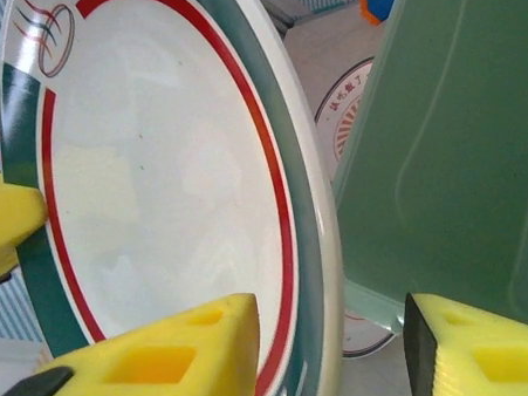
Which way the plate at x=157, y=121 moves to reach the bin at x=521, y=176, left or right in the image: right.
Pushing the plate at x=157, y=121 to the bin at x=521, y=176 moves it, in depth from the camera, farther
